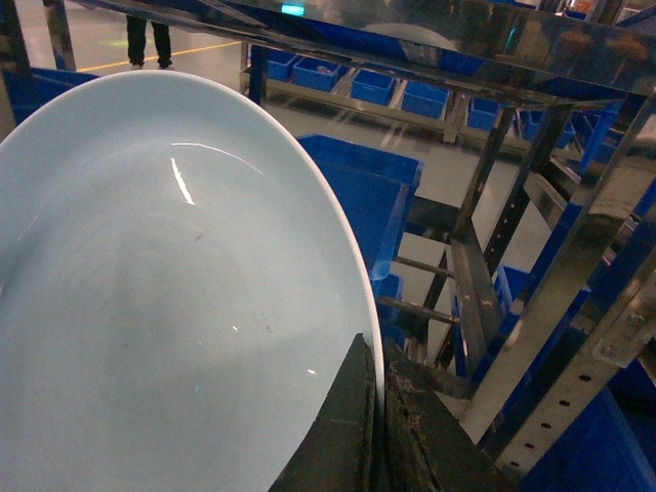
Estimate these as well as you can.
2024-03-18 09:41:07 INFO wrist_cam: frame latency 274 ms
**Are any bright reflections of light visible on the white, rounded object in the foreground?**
Yes, a bright streak of reflected light is visible on its surface.

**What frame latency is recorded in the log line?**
274 ms

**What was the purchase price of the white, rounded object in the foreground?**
The purchase price of the white object cannot be determined from the photograph.

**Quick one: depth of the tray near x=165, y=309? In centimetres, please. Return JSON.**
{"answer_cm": 13.2}

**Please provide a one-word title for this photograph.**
Workplace

